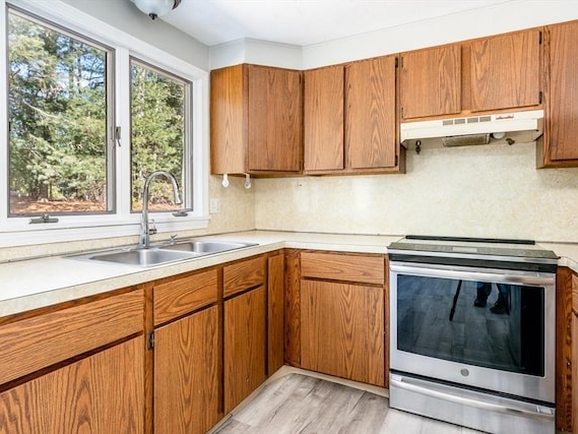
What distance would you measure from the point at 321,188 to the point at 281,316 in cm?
109

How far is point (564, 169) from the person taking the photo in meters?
2.16

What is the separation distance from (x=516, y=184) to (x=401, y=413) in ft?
5.15

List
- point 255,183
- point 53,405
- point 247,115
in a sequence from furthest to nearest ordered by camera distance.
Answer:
point 255,183, point 247,115, point 53,405

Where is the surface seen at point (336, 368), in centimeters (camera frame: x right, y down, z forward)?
(30, 94, 221)

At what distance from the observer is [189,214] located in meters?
2.51

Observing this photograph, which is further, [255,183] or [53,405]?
[255,183]

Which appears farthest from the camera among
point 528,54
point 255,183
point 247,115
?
point 255,183

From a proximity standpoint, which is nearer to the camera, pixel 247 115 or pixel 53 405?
pixel 53 405

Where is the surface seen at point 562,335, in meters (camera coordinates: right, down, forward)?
(1.30, 0.57, 1.69)

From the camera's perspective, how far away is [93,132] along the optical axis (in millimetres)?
1922

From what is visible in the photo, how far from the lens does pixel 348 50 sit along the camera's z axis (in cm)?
255

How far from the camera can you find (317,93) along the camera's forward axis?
2612 millimetres

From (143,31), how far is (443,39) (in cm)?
184

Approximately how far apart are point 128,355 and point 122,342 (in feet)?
0.20

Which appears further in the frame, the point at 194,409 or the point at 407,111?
the point at 407,111

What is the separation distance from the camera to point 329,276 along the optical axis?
221 cm

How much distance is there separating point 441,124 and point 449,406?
157 centimetres

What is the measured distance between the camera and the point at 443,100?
86.9 inches

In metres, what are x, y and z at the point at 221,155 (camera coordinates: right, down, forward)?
(-0.49, -0.45, 2.62)

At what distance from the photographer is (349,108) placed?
2.49 meters

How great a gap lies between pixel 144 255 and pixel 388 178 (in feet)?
5.76

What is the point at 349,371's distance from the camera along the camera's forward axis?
217cm
